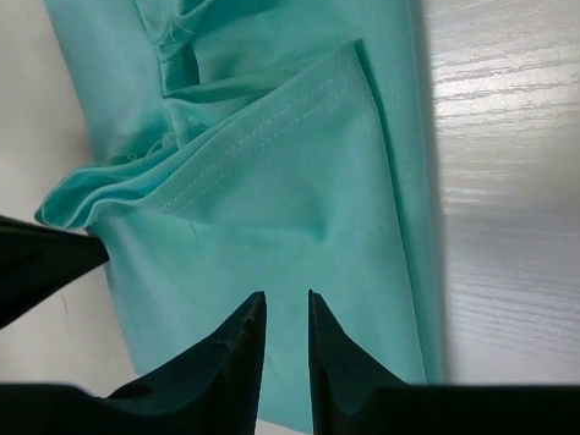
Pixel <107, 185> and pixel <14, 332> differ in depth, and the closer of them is pixel <107, 185>.
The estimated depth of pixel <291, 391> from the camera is 24.3 cm.
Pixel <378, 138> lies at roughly 17.4 cm from the camera.
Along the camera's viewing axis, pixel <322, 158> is 18.4 cm out.
